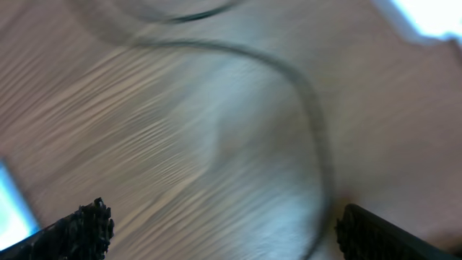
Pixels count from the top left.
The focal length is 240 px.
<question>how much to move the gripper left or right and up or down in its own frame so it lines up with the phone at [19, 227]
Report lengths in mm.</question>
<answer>left 269, down 167</answer>
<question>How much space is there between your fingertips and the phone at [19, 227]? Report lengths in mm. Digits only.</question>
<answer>348</answer>
